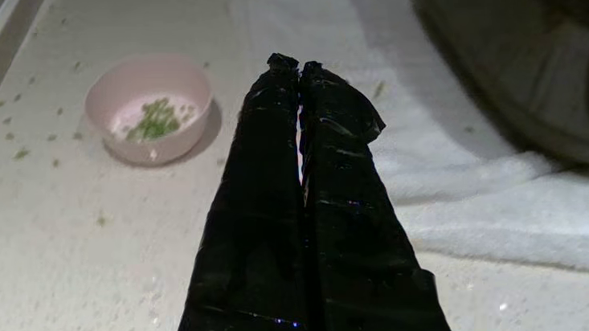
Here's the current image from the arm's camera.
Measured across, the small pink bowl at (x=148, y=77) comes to 11.9cm.
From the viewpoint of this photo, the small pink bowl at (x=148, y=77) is 53.8cm away.
